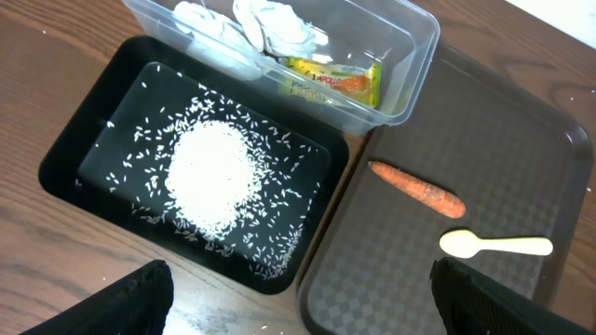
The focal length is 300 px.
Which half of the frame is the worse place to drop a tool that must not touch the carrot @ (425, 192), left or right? right
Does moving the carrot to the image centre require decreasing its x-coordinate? yes
